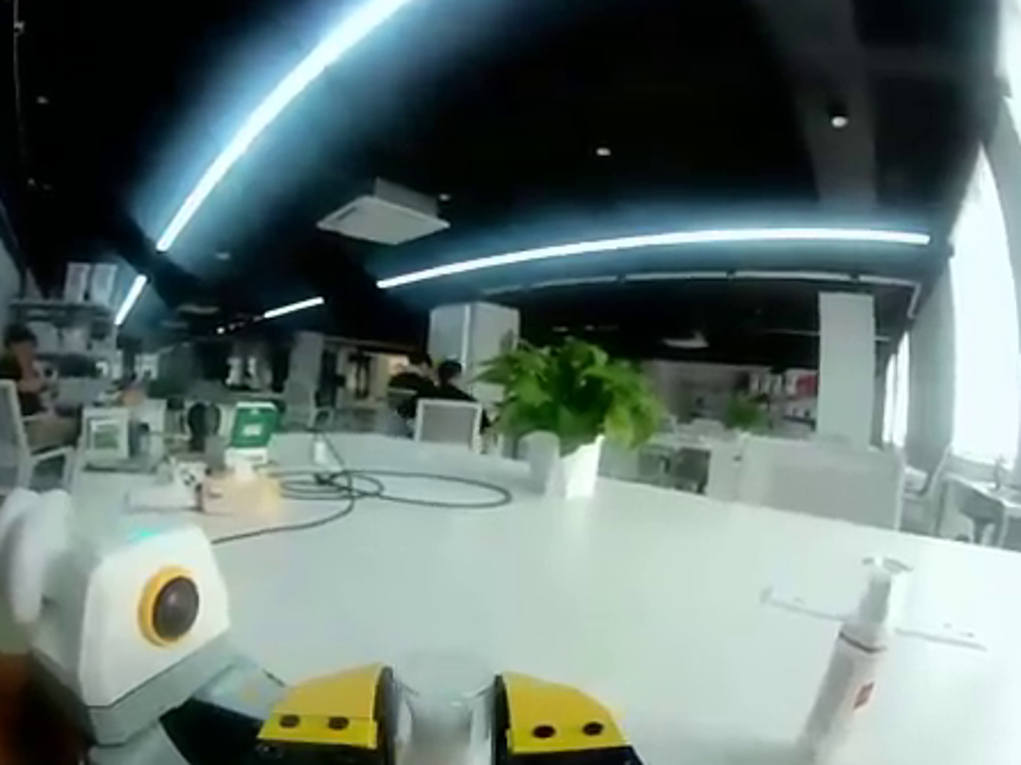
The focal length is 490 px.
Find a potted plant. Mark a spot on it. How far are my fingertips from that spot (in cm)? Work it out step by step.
Where the fingertips would meet: pixel (493, 642), depth ≈ 12.8 cm
Potted plant: pixel (572, 405), depth ≈ 86.3 cm
Forward = object depth − fingertip depth = 86.3 − 12.8 = 73.5 cm
Right of the fingertips ≈ 20.5 cm
Down from the fingertips ≈ -12.6 cm
Total distance = √(forward² + right² + down²) = √(73.5² + 20.5² + (-12.6)²) = 77.3 cm
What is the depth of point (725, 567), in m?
0.555
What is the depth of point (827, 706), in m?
0.176
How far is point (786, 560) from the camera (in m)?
0.571
